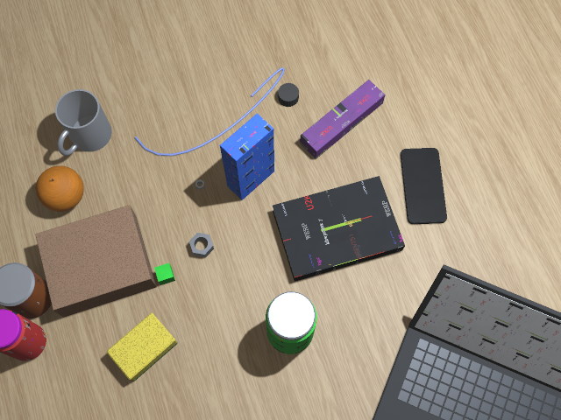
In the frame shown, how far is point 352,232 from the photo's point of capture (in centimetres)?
128.5

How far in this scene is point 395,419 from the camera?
119.3 cm

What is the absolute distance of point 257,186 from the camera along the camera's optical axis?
134.6 cm

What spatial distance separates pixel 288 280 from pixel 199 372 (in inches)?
8.85

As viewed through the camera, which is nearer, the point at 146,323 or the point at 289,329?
the point at 289,329

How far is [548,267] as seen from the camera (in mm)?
1294

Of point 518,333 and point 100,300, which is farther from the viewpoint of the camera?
point 100,300

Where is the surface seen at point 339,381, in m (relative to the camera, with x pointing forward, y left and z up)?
(1.225, -0.102, -0.296)

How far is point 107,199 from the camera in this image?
1.34 meters

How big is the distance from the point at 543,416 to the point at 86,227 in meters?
0.84

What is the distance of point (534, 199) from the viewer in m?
1.34

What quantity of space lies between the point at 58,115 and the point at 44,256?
26.0 cm

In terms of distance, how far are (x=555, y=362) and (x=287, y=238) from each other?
1.613 ft

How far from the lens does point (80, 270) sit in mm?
1227

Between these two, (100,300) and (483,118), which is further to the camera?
(483,118)

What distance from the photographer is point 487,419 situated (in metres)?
1.19

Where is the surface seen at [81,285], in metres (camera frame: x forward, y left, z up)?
(1.218, 0.340, -0.129)
